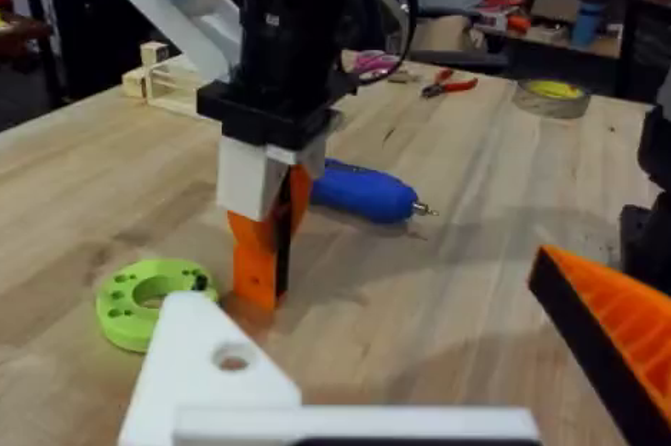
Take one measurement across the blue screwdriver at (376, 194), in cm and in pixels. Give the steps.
Actual size: about 4.5 cm
Edge pixels: (369, 219), (383, 174)
Size in pixels = sqrt((383 - 369)^2 + (219 - 174)^2) = 47 px
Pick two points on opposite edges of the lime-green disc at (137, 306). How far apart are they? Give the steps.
Actual size: about 8.6 cm
Edge pixels: (103, 330), (197, 265)
Size in pixels = sqrt((197 - 103)^2 + (330 - 265)^2) = 114 px
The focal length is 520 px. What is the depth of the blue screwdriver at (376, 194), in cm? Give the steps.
Distance = focal length * actual size / size in pixels = 520 * 4.5 / 47 = 49.8 cm
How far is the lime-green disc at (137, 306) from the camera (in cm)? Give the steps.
Distance = focal length * actual size / size in pixels = 520 * 8.6 / 114 = 39.2 cm
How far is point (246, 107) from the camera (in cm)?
27.9
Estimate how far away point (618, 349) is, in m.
0.18
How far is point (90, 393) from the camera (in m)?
0.33
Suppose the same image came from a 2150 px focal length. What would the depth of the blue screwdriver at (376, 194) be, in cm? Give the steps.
Distance = focal length * actual size / size in pixels = 2150 * 4.5 / 47 = 205.9 cm
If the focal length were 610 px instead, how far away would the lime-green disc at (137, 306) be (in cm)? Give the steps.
Distance = focal length * actual size / size in pixels = 610 * 8.6 / 114 = 46.0 cm
